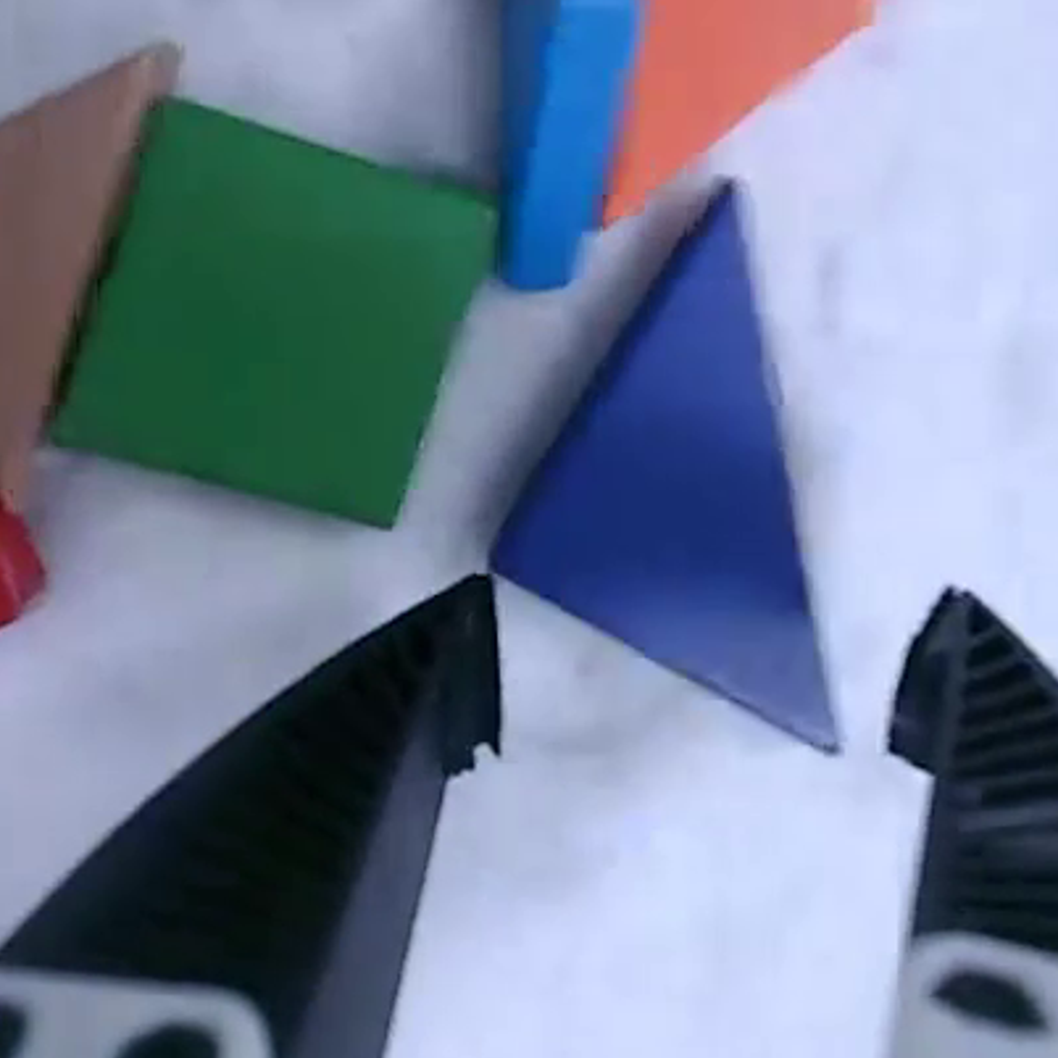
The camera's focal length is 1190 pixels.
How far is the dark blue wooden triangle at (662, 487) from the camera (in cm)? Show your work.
Actual size ≈ 3.2 cm
Edges: (505, 515), (785, 467)
Size in the image = sqrt((785 - 505)^2 + (515 - 467)^2) = 284 px
Distance from the camera = focal length * actual size / size in the image = 1190 * 3.2 / 284 = 13.4 cm
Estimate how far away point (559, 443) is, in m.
0.13
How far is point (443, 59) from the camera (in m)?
0.13
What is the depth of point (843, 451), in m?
0.14
